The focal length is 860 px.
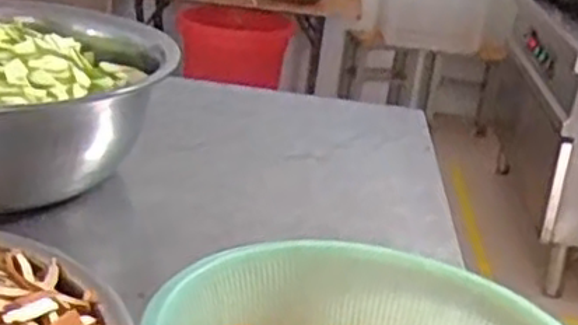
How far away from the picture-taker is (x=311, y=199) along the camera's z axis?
4.115 feet

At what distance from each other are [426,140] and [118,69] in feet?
1.807

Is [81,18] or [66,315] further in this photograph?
[81,18]

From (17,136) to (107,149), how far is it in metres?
0.176

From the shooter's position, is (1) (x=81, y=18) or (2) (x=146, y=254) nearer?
(2) (x=146, y=254)

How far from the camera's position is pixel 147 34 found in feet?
4.394

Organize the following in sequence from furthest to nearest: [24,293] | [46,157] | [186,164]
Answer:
1. [186,164]
2. [46,157]
3. [24,293]

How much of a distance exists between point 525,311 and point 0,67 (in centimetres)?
68.7

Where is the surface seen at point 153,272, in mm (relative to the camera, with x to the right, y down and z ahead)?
(-157, 127, 996)

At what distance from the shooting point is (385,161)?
140.0cm

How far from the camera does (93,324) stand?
0.631 m

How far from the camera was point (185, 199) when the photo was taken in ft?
3.832

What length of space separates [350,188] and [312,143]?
0.165 metres

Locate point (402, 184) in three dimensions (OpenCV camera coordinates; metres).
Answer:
(0.171, 0.033, 1.318)

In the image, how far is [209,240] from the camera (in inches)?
43.28

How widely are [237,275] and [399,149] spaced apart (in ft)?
2.418

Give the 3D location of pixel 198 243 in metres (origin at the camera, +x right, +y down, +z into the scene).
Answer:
(-0.114, 0.100, 1.074)

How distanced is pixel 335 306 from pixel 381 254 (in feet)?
0.217

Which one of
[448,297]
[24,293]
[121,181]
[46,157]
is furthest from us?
[121,181]

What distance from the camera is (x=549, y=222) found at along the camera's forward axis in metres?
2.713

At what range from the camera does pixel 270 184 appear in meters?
1.276

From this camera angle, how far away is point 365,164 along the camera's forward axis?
1.384 m

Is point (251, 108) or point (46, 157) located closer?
point (46, 157)
